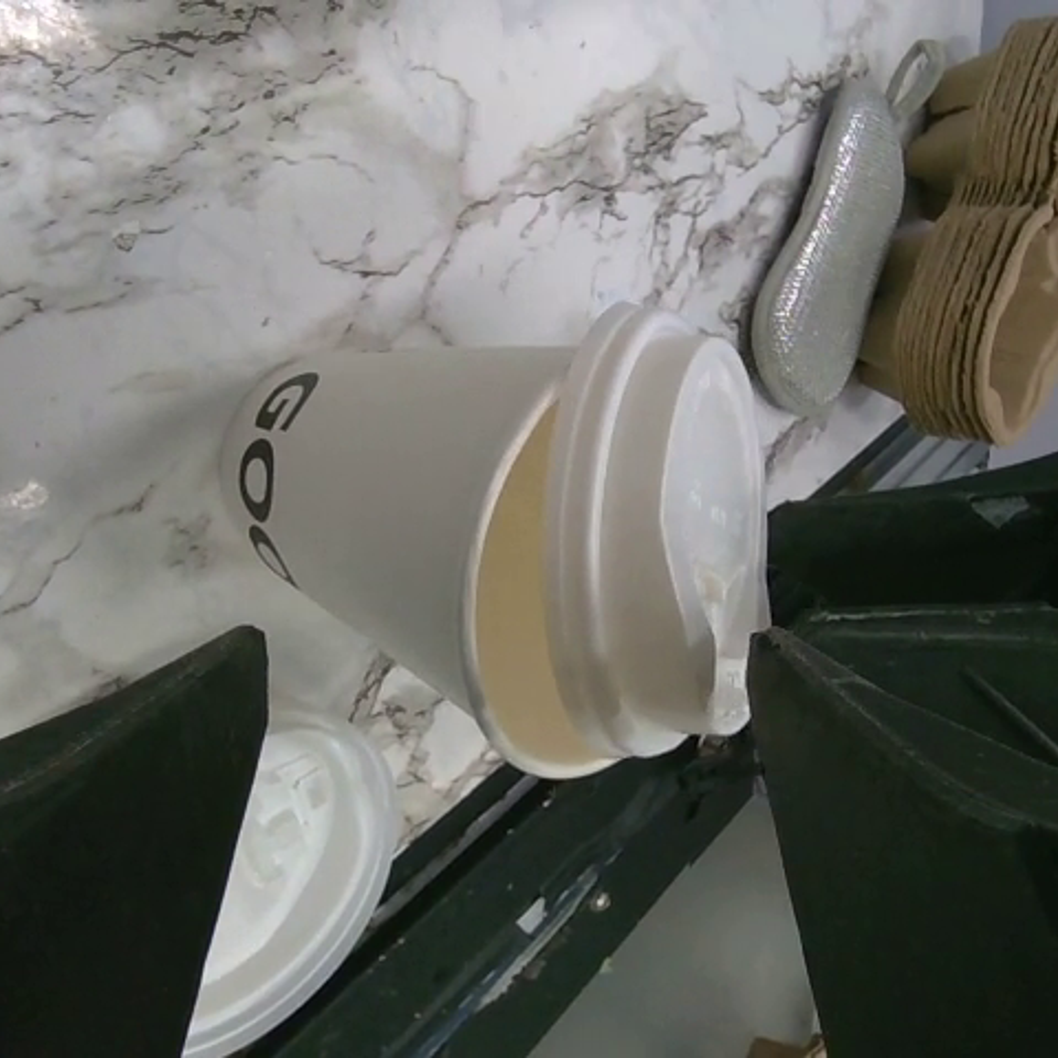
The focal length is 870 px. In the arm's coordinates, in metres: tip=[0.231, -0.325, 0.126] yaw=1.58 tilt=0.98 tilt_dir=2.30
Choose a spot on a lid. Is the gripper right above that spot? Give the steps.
Lid: pixel (657, 516)
Spot straight below the gripper: (506, 648)
Gap right in the image ≈ 0.013 m
Gap up in the image ≈ 0.025 m
Image right, in the arm's axes = (cos(yaw), sin(yaw)) = (cos(1.58), sin(1.58)) = (-0.009, 1.000)
Image up, in the arm's axes = (-sin(yaw), cos(yaw)) = (-1.000, -0.009)
Move = gap right × image right + gap up × image up = 0.013 × (-0.009, 1.000) + 0.025 × (-1.000, -0.009) = (-0.025, 0.013) m
Goal = tip + move = (0.231, -0.325) + (-0.025, 0.013) = (0.206, -0.312) m
Length of the move = √((-0.025)² + 0.013²) = 0.028 m
Lined up (within 0.02 m)? 0.028 ≥ 0.02, so no
